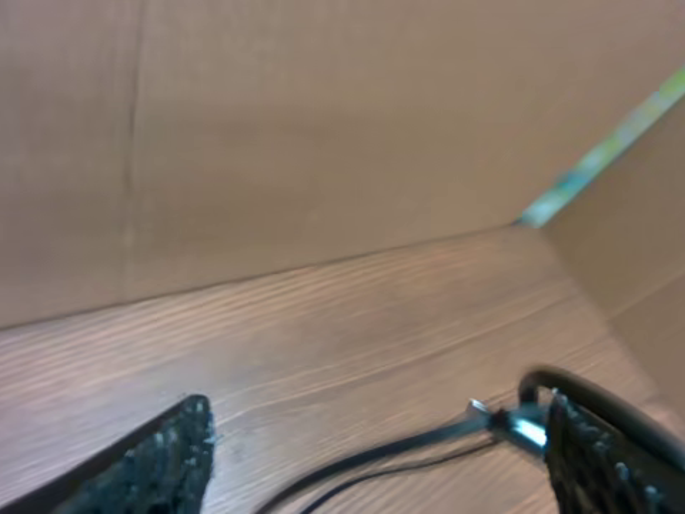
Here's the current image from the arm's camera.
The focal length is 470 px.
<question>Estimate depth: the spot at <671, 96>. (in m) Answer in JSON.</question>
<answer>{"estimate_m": 0.652}</answer>
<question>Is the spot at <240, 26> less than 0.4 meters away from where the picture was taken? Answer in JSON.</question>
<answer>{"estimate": true}</answer>
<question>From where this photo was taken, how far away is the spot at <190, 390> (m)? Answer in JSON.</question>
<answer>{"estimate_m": 0.487}</answer>
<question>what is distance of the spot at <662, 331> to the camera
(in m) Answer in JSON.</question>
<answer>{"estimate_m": 0.727}</answer>
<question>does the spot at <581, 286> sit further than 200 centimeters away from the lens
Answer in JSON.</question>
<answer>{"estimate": false}</answer>
